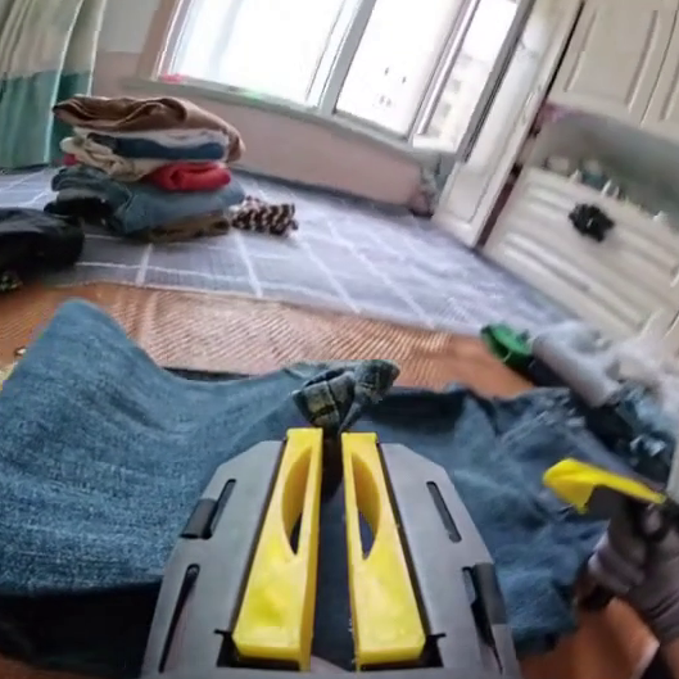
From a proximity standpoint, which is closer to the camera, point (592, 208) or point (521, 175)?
point (592, 208)

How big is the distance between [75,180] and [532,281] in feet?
7.663

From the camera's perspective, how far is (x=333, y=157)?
2683mm

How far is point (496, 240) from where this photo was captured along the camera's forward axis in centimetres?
242.6

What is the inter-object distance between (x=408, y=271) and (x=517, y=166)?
1558 millimetres

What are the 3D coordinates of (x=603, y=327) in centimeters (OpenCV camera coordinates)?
(141.9, -14.0, 168.4)

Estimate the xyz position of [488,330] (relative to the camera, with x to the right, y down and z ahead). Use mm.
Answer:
(427, -39, 1008)

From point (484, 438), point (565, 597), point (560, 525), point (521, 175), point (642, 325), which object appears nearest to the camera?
point (565, 597)

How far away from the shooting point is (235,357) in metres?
0.549

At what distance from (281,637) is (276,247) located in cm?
117.6

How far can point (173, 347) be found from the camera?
1.716ft

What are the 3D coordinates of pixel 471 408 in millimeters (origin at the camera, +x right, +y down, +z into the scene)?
(218, 107, 565)

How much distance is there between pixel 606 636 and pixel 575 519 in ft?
0.564

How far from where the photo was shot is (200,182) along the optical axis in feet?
2.999

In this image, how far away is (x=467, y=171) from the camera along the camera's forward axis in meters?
2.580

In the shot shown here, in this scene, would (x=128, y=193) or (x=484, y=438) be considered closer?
(x=484, y=438)

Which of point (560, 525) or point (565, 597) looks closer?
point (565, 597)

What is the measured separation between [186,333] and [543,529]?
0.608 m

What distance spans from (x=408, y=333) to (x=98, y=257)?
2.440 ft

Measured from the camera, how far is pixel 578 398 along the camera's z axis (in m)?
0.789

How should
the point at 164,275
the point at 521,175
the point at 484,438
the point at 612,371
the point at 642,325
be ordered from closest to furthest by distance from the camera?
the point at 484,438 < the point at 164,275 < the point at 612,371 < the point at 642,325 < the point at 521,175

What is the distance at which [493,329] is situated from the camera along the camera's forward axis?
3.279 ft

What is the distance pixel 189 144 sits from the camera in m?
0.831
